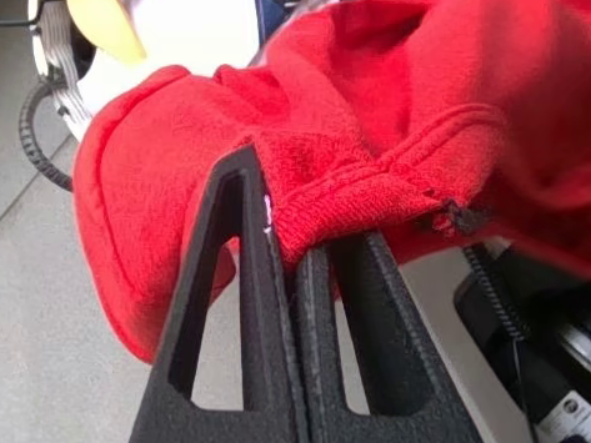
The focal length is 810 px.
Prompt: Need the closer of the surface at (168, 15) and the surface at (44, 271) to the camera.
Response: The surface at (168, 15)

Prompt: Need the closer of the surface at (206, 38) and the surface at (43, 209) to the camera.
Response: The surface at (206, 38)

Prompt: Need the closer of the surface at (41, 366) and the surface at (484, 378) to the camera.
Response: The surface at (484, 378)

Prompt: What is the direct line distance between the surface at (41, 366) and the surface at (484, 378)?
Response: 25.8 inches

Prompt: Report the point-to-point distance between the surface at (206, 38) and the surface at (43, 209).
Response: 19.0 inches

